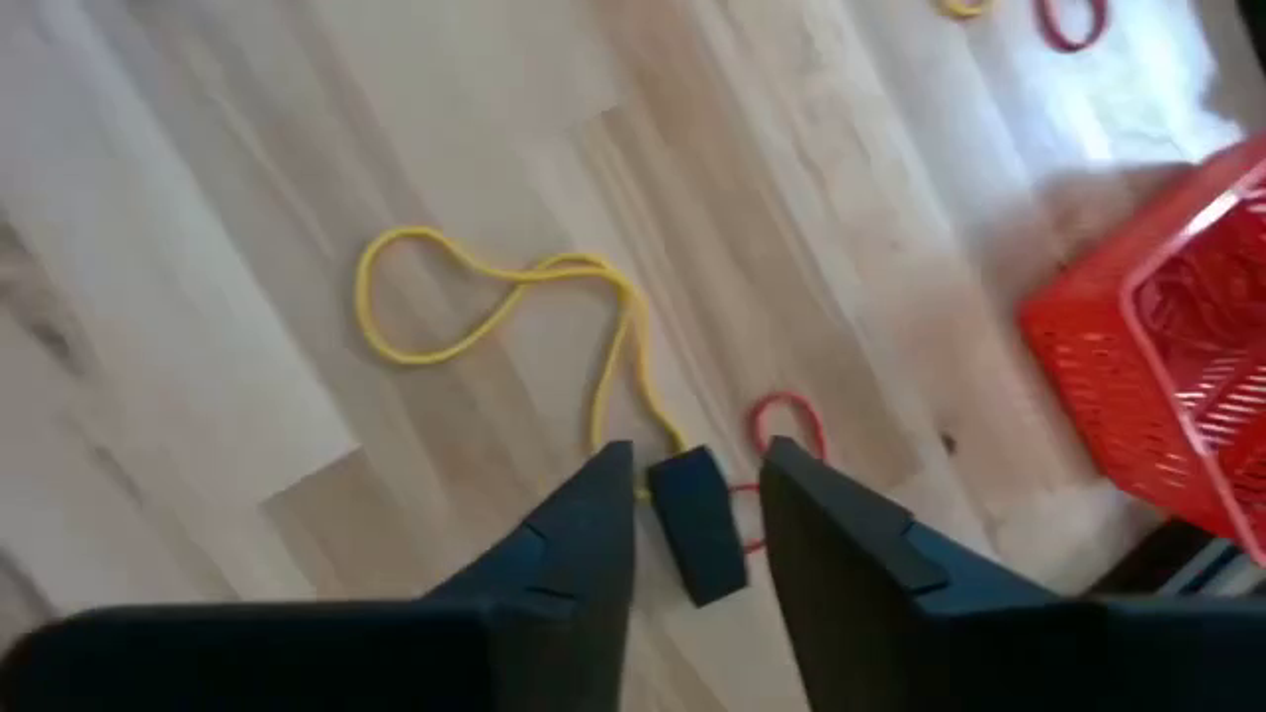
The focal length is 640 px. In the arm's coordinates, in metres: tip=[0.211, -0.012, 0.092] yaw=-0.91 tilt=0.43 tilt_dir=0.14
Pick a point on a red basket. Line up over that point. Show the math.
Red basket: at (1189, 457)
Spot straight below the gripper: (606, 412)
Offset right in the picture: about 0.190 m
Offset up in the picture: about -0.015 m
Picture right, in the arm's axes = (cos(yaw), sin(yaw)) = (cos(-0.91), sin(-0.91)) = (0.614, -0.790)
Picture up, in the arm's axes = (-sin(yaw), cos(yaw)) = (0.790, 0.614)
Move = offset right * picture right + offset up * picture up = 0.190 * (0.614, -0.790) + (-0.015) * (0.790, 0.614) = (0.105, -0.159) m
New position = tip + move = (0.211, -0.012) + (0.105, -0.159) = (0.316, -0.171) m
Distance to move = sqrt(0.105^2 + (-0.159)^2) = 0.191 m
Lined up before the move (within 0.02 m)? 0.191 >= 0.02, so no
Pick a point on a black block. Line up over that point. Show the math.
Black block: at (687, 483)
Spot straight below the gripper: (606, 412)
Offset right in the picture: about 0.024 m
Offset up in the picture: about -0.021 m
Picture right, in the arm's axes = (cos(yaw), sin(yaw)) = (cos(-0.91), sin(-0.91)) = (0.614, -0.790)
Picture up, in the arm's axes = (-sin(yaw), cos(yaw)) = (0.790, 0.614)
Move = offset right * picture right + offset up * picture up = 0.024 * (0.614, -0.790) + (-0.021) * (0.790, 0.614) = (-0.002, -0.032) m
New position = tip + move = (0.211, -0.012) + (-0.002, -0.032) = (0.209, -0.044) m
Distance to move = sqrt((-0.002)^2 + (-0.032)^2) = 0.032 m
Lined up before the move (within 0.02 m)? 0.032 >= 0.02, so no
